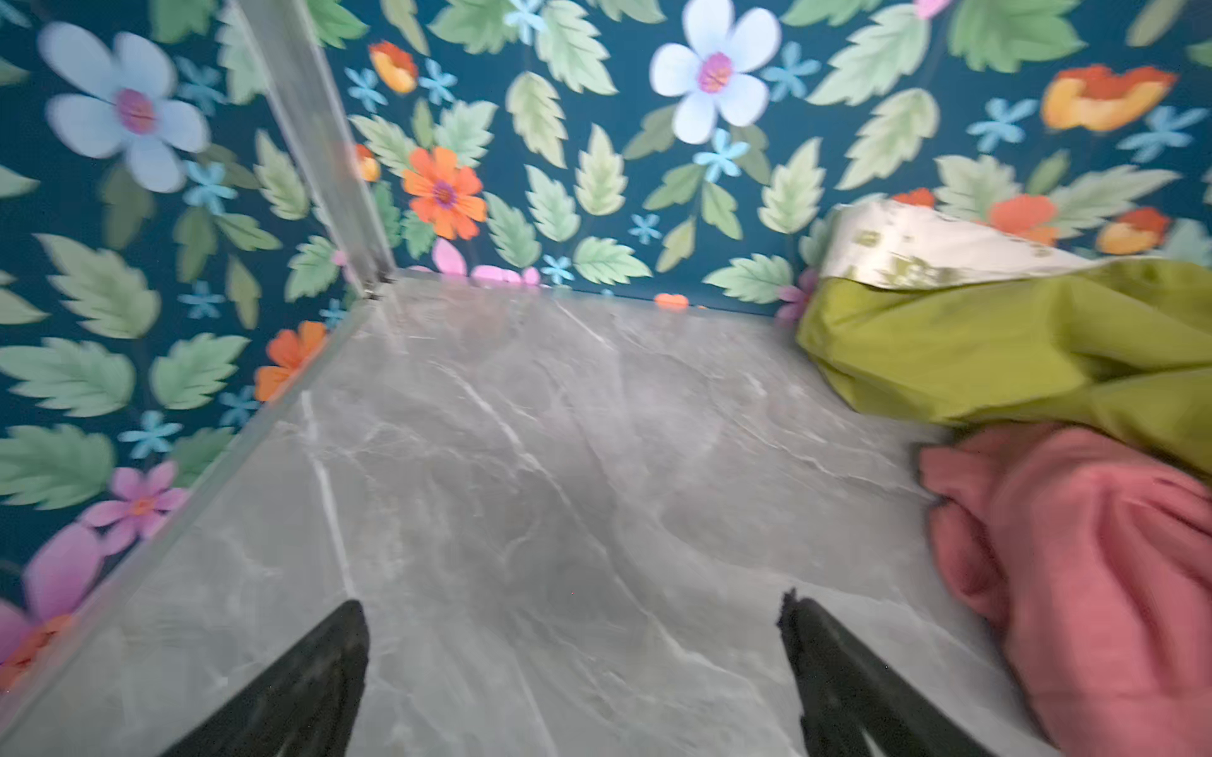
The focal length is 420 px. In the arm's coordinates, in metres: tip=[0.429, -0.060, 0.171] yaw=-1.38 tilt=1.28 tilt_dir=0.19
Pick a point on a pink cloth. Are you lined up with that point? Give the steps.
Pink cloth: at (1070, 529)
Going straight down, the gripper lands at: (579, 751)
Gap right in the image ≈ 0.229 m
Gap up in the image ≈ 0.063 m
Image right, in the arm's axes = (cos(yaw), sin(yaw)) = (cos(-1.38), sin(-1.38)) = (0.190, -0.982)
Image up, in the arm's axes = (-sin(yaw), cos(yaw)) = (0.982, 0.190)
Move = gap right · image right + gap up · image up = 0.229 · (0.190, -0.982) + 0.063 · (0.982, 0.190) = (0.105, -0.213) m
New position = tip + move = (0.429, -0.060) + (0.105, -0.213) = (0.534, -0.273) m
Length of the move = √(0.105² + (-0.213)²) = 0.237 m
Lined up (within 0.02 m)? 0.237 ≥ 0.02, so no
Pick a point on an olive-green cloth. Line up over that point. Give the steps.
Olive-green cloth: at (986, 329)
Going straight down, the gripper lands at: (579, 751)
Gap right in the image ≈ 0.234 m
Gap up in the image ≈ 0.158 m
Image right, in the arm's axes = (cos(yaw), sin(yaw)) = (cos(-1.38), sin(-1.38)) = (0.190, -0.982)
Image up, in the arm's axes = (-sin(yaw), cos(yaw)) = (0.982, 0.190)
Move = gap right · image right + gap up · image up = 0.234 · (0.190, -0.982) + 0.158 · (0.982, 0.190) = (0.200, -0.200) m
New position = tip + move = (0.429, -0.060) + (0.200, -0.200) = (0.629, -0.260) m
Length of the move = √(0.200² + (-0.200)²) = 0.283 m
Lined up before moving (within 0.02 m)? 0.283 ≥ 0.02, so no
